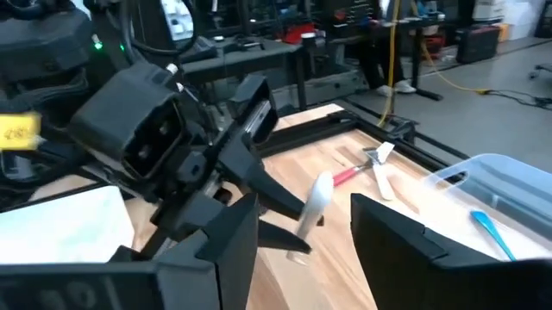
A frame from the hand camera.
Please tell me the depth of the white handle seen at (385, 189) as seen from the camera. Reply in plain English.
Answer:
Looking through the camera, the white handle seen at (385, 189) is about 17.9 inches away.
lateral delta fingertips to the white handle seen at (385, 189)
Reply in plain English.
Answer:
The horizontal offset in the image from the tool tip to the white handle seen at (385, 189) is 6.3 inches right.
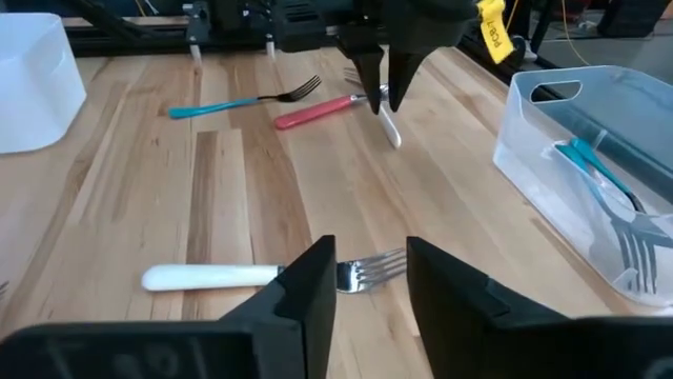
Please tell me the depth of the teal-handled fork seen at (183, 112) as seen from the camera. Reply in plain English.
Answer:
Looking through the camera, the teal-handled fork seen at (183, 112) is about 14.7 inches away.
lateral delta fingertips to the teal-handled fork seen at (183, 112)
Reply in plain English.
Answer:
The horizontal offset in the image from the tool tip to the teal-handled fork seen at (183, 112) is 7.4 inches left.
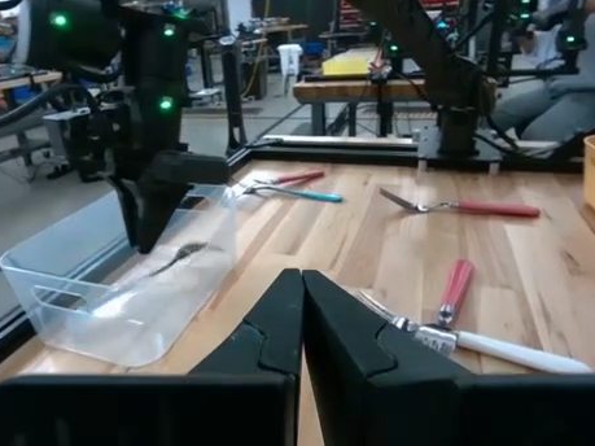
Please tell me the depth of the handle seen at (524, 355) as seen from the camera. Reply in plain English.
Answer:
Looking through the camera, the handle seen at (524, 355) is about 11.9 inches away.
lateral delta fingertips to the handle seen at (524, 355)
Reply in plain English.
Answer:
The horizontal offset in the image from the tool tip to the handle seen at (524, 355) is 7.0 inches right.
